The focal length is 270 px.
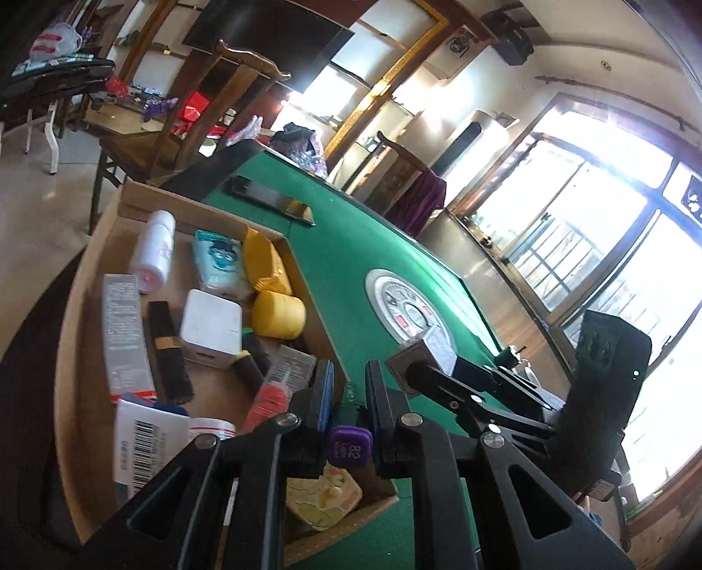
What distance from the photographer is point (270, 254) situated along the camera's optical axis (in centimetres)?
24.0

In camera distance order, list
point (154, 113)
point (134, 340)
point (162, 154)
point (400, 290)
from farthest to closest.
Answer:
point (154, 113), point (162, 154), point (400, 290), point (134, 340)

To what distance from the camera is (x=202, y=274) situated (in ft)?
0.667

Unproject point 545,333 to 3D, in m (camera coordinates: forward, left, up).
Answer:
(1.134, -1.029, -0.187)

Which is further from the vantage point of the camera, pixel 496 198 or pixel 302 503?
pixel 496 198

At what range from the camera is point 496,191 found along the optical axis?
1.920 m

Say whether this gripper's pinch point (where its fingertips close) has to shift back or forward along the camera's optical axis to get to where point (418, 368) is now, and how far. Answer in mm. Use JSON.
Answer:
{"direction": "forward", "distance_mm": 42}

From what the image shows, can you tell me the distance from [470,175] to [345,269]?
2.026 m

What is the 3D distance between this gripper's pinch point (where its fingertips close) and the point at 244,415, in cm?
8.9

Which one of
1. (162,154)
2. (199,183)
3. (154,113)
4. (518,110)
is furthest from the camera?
(518,110)

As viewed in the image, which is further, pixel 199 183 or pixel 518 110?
pixel 518 110

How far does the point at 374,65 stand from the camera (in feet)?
5.232

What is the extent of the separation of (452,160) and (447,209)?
483mm

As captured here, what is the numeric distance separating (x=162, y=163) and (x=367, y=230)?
31.09 inches

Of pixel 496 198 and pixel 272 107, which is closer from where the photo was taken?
pixel 272 107

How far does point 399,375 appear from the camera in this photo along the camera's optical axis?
184 mm

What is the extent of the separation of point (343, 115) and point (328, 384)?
7.610ft

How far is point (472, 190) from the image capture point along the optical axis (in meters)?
2.006

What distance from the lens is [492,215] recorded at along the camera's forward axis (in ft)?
6.194

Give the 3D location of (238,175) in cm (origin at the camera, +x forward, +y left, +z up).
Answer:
(41.1, 19.3, 21.3)

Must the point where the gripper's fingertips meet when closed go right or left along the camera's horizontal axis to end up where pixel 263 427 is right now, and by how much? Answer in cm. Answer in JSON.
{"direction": "left", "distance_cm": 2.5}

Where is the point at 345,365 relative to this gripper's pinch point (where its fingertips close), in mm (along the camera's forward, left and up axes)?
(145, 3, -36)

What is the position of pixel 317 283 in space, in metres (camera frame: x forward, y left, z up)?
(0.348, 0.041, 0.017)

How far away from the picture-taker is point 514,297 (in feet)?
4.599

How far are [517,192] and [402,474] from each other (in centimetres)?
229.9

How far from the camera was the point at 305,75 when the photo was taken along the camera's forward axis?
4.920 ft

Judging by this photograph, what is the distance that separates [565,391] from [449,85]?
2.292 metres
